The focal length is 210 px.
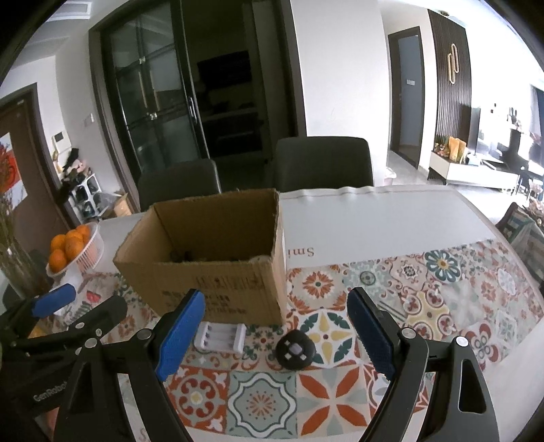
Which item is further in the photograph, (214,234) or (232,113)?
(232,113)

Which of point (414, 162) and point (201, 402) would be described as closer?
point (201, 402)

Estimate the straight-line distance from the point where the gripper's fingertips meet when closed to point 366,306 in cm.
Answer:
5.8

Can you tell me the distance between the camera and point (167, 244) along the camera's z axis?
0.38 metres

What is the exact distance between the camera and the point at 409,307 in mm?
279

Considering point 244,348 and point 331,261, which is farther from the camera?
point 331,261

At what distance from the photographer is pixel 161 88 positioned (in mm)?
1089

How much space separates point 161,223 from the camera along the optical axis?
0.36 meters

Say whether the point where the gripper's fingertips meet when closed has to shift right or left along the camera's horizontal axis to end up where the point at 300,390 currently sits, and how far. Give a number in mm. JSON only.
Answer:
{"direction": "right", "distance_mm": 31}

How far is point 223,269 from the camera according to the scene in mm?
209

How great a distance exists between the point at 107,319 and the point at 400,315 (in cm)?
36.2

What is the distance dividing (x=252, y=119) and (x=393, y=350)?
178.4 centimetres

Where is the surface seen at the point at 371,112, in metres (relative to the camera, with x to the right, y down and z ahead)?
(0.649, -0.816, 1.128)

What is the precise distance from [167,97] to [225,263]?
1.57m

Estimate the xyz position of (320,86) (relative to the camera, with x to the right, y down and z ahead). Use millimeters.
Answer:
(282, -912, 1043)

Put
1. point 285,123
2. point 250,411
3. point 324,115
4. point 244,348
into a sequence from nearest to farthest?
point 250,411 → point 244,348 → point 324,115 → point 285,123

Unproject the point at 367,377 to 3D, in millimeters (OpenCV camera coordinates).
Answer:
(123, 191, 211)

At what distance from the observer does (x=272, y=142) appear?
1501mm

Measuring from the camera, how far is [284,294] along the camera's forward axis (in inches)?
11.30

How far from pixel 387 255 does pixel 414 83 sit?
3801mm

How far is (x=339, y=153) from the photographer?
0.71 m

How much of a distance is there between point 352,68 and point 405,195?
101.6 cm

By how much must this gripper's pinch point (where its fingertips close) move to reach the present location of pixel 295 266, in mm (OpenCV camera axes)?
(38, 24, 261)

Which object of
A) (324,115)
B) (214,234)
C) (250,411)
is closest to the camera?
(250,411)

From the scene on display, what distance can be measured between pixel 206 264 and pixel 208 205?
5.93 inches

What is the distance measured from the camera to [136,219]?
2.069 feet

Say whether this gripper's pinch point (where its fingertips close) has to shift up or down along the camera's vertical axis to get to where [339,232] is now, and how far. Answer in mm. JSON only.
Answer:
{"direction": "up", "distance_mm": 40}
